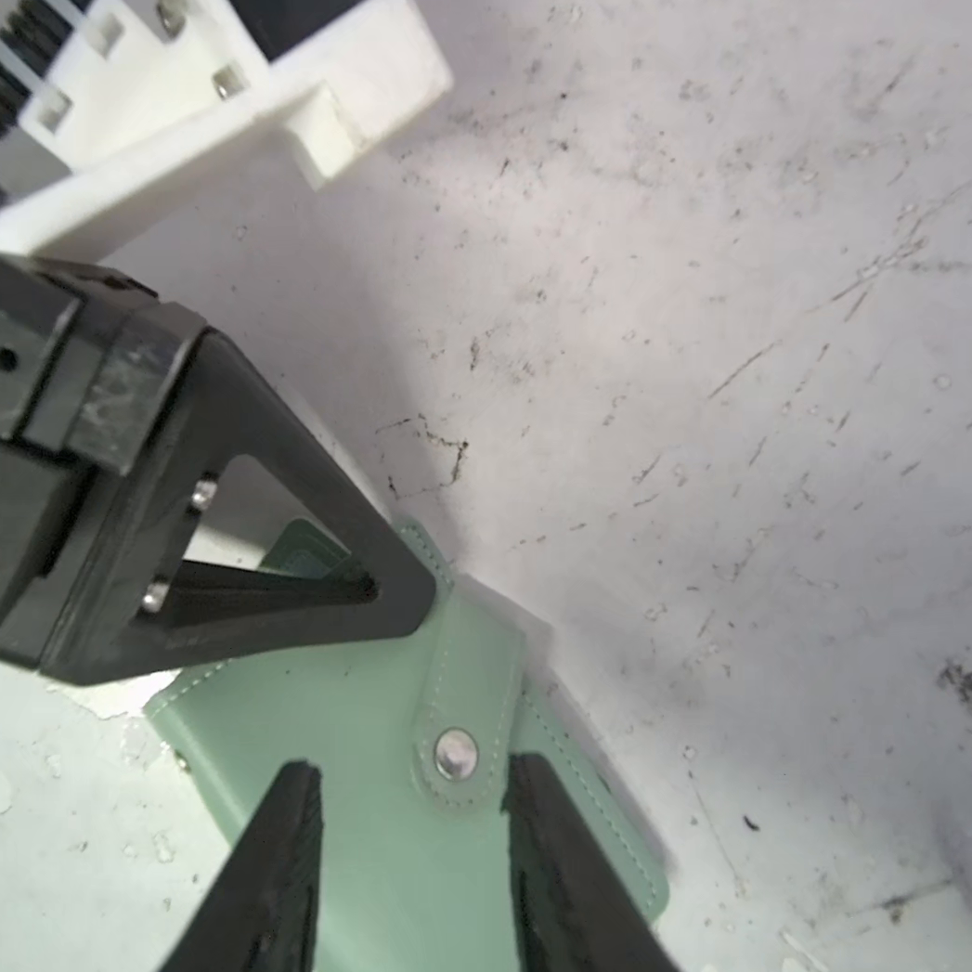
Would the card holder at (355,712) remain out ahead of the end effector after it moves 100 mm forward? (Y/N)
N

How far do the fingertips need to slide left or right to match up with the card holder at (355,712)? (Unit: millimetres) Tell me briefly.
14 mm left.

